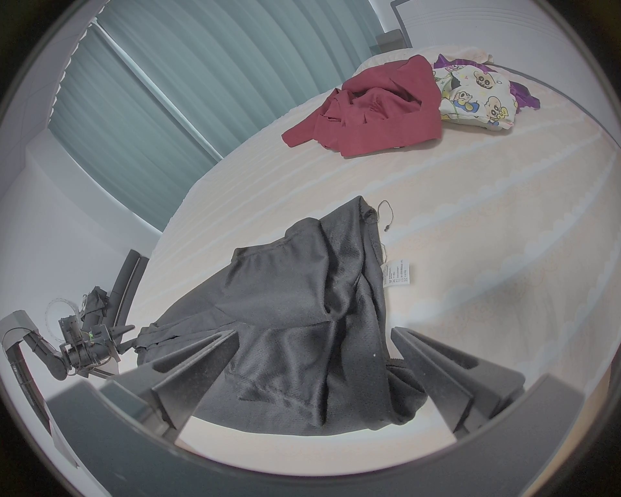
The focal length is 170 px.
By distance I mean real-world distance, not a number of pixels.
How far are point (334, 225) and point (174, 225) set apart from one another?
1.014 meters

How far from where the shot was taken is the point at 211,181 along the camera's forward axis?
31.99 inches

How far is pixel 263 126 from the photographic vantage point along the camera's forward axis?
1209 millimetres

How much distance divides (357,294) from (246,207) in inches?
12.26

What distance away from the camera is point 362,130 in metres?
0.206

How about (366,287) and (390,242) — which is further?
(390,242)

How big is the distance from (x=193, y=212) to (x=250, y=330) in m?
0.708

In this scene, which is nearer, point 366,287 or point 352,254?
point 366,287

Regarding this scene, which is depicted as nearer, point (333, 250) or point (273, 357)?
point (273, 357)

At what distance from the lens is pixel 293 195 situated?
10.92 inches

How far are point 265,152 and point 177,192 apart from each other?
1751 mm

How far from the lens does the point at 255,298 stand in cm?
16.3

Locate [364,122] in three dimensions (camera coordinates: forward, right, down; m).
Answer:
(0.233, 0.091, -0.212)

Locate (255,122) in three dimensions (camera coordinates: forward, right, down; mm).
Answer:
(1176, -465, -1066)

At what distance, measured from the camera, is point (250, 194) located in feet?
1.242

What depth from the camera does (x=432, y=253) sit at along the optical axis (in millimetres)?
126

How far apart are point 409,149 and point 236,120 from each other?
1530mm

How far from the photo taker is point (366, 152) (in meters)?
0.229

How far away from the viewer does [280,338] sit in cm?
13.7

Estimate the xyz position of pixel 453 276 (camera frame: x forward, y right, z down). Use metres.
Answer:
(0.108, 0.114, 0.022)

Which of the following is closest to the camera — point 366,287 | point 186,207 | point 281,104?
point 366,287

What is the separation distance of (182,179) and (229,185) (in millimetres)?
1539

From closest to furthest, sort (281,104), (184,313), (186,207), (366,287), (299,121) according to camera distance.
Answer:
(366,287)
(184,313)
(299,121)
(186,207)
(281,104)
